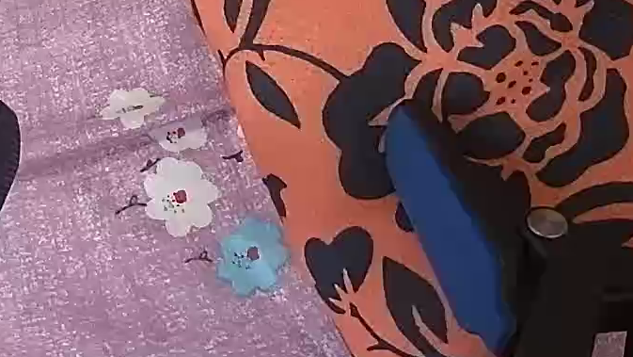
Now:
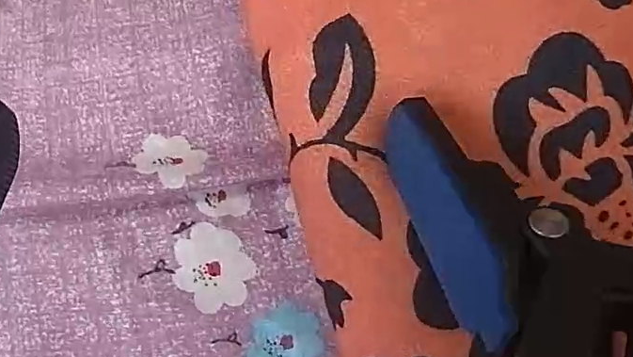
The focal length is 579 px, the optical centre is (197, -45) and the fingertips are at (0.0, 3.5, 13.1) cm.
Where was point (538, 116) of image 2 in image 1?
out of view
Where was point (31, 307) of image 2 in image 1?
[26, 256]
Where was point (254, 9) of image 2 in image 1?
out of view
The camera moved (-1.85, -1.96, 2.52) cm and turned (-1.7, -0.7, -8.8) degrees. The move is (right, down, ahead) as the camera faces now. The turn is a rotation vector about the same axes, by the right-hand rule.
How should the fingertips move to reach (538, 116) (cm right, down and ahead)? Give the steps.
Same point in image 1: out of view, so can't triangulate
Estimated depth ≈ 10.3 cm
Right of the camera ≈ 7.2 cm
Down from the camera ≈ 3.4 cm
From the fingertips = (right, down, depth) - fingertips = (7.2, 3.4, 10.3) - (0.0, 3.5, 13.1) = (7.2, -0.1, -2.8) cm
Between the fingers? no
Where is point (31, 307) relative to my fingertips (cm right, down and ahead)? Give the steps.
Same point in image 1: (26, 256)
Lens distortion: too large to triangulate
Estimated depth ≈ 13.9 cm
Right of the camera ≈ -4.8 cm
Down from the camera ≈ 10.1 cm
From the fingertips = (right, down, depth) - fingertips = (-4.8, 10.1, 13.9) - (0.0, 3.5, 13.1) = (-4.8, 6.6, 0.8) cm
Between the fingers? no
